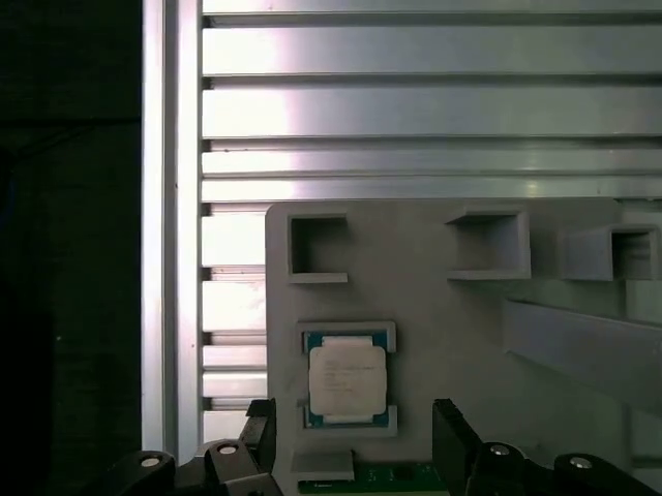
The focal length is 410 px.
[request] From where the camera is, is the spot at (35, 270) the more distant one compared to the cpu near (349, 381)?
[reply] yes
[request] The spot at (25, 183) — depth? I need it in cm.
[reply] 109.5 centimetres
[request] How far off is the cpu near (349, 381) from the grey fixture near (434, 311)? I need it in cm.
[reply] 6.6 centimetres
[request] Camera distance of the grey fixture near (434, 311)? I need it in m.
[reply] 0.246 metres
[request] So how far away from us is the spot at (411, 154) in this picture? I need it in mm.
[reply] 257 millimetres
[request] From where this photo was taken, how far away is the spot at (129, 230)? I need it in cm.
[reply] 109.3 centimetres
